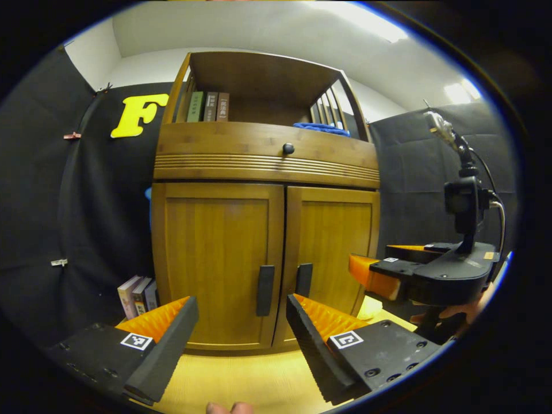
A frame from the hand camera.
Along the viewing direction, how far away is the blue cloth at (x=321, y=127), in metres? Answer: about 0.514m
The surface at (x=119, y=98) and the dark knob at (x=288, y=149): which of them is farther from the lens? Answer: the surface at (x=119, y=98)
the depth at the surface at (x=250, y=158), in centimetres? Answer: about 36.9cm
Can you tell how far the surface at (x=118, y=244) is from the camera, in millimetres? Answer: about 604mm
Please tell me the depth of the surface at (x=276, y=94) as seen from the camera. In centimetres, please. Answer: about 73.4cm
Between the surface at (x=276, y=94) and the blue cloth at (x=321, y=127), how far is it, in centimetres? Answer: about 41.7cm
